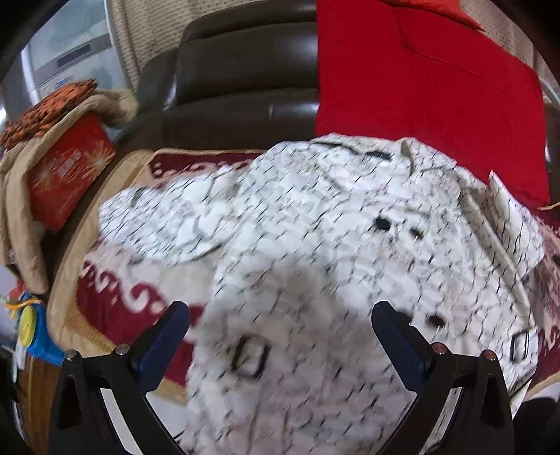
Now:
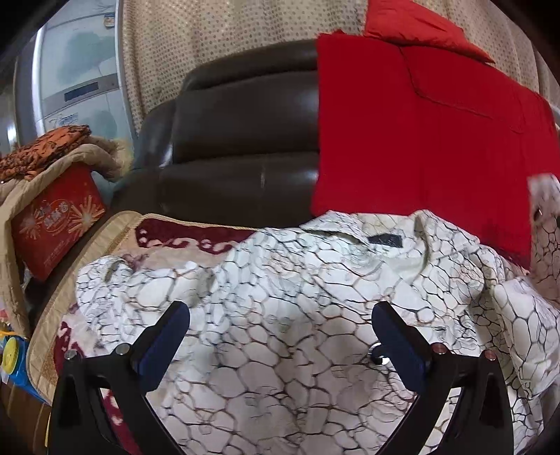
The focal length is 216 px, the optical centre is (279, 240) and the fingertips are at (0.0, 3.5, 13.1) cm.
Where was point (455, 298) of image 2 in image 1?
[437, 200]
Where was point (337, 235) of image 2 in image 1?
[340, 146]
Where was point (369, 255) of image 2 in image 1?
[366, 162]
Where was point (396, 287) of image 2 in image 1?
[389, 183]
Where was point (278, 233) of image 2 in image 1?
[293, 144]
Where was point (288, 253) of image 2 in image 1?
[304, 157]
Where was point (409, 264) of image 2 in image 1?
[398, 172]
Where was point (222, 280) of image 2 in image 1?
[248, 183]
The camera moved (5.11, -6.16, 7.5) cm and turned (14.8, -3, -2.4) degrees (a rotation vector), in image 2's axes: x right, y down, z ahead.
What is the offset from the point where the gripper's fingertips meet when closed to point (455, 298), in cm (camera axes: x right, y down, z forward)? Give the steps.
Same point in image 1: (437, 200)
Lens distortion: too large to triangulate
Depth: about 21.3 cm
Right of the camera: about 24.1 cm
Down from the camera: about 7.9 cm
Offset = (right, down, depth) - fingertips = (24.1, 7.9, 21.3) - (0.0, 3.5, 13.1) = (24.1, 4.4, 8.2) cm
Between the fingers? no
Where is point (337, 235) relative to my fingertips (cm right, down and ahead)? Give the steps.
Same point in image 1: (340, 146)
Lens distortion: too large to triangulate
Depth: about 30.1 cm
Right of the camera: about 8.4 cm
Down from the camera: about -0.8 cm
Offset = (right, down, depth) - fingertips = (8.4, -0.8, 30.1) - (0.0, 3.5, 13.1) = (8.4, -4.3, 17.0) cm
Between the fingers? no
